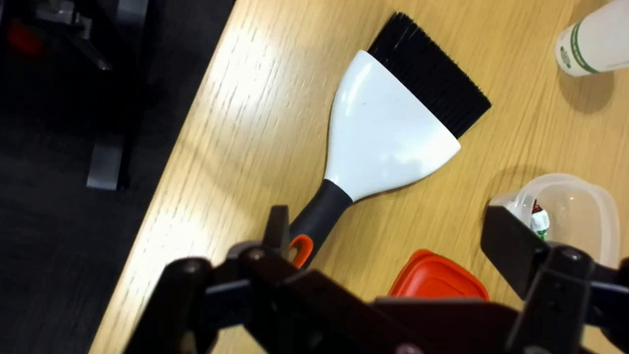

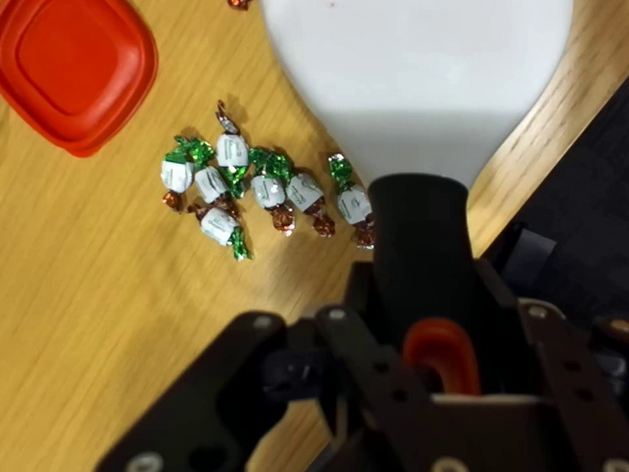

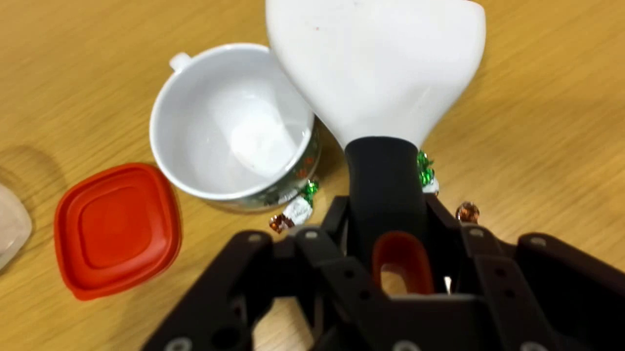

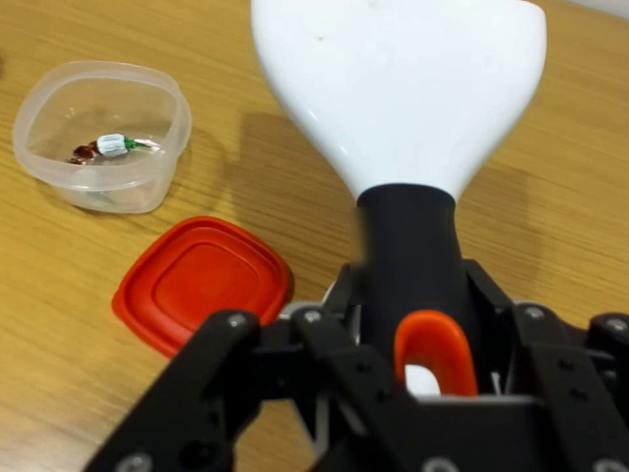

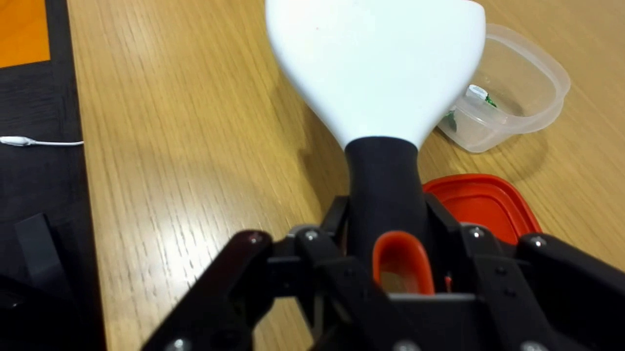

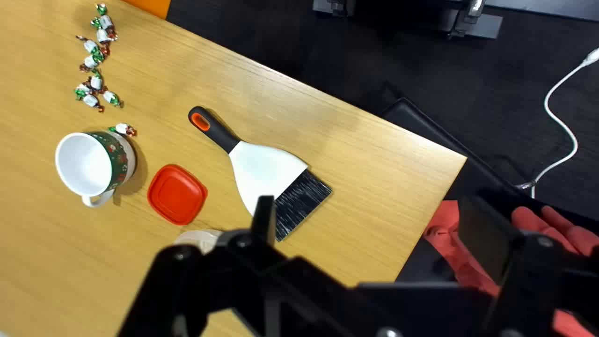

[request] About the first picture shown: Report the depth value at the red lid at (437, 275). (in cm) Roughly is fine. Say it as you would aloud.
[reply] thirty-nine centimetres
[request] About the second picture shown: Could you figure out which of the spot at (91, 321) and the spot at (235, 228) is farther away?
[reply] the spot at (91, 321)
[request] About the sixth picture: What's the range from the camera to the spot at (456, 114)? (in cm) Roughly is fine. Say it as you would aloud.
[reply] one hundred thirty-two centimetres
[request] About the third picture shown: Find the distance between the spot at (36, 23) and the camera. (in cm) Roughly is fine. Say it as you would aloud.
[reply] forty-one centimetres
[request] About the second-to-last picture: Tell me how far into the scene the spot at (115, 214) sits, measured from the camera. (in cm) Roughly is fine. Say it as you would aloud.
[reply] twenty-nine centimetres
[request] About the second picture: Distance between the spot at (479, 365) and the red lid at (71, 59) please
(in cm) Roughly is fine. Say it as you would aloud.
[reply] thirty-four centimetres
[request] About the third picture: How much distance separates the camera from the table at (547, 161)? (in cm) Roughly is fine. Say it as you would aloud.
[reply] thirty-one centimetres
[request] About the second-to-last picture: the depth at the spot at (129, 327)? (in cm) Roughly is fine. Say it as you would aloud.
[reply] twenty-six centimetres
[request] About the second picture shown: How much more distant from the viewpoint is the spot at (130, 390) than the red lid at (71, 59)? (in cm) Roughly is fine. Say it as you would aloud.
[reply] five centimetres
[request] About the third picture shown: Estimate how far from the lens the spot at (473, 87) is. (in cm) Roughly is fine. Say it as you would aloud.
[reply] thirty-three centimetres
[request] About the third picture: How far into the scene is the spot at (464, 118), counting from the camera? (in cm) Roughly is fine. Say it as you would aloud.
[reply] thirty-three centimetres
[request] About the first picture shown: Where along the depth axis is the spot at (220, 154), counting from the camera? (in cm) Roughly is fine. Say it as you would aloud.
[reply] thirty-four centimetres
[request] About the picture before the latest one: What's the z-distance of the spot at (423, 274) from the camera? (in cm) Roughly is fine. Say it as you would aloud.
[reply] thirteen centimetres
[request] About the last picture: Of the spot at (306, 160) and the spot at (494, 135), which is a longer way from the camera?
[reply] the spot at (494, 135)
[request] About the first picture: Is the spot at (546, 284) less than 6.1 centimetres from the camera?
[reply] no
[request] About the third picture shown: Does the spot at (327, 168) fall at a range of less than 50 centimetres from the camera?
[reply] yes
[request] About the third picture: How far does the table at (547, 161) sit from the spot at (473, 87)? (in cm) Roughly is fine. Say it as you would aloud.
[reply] nine centimetres
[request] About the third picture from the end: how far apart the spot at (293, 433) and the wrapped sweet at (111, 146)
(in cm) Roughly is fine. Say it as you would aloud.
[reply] twenty-seven centimetres
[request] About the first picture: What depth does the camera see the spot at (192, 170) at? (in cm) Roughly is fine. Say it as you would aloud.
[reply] thirty-three centimetres
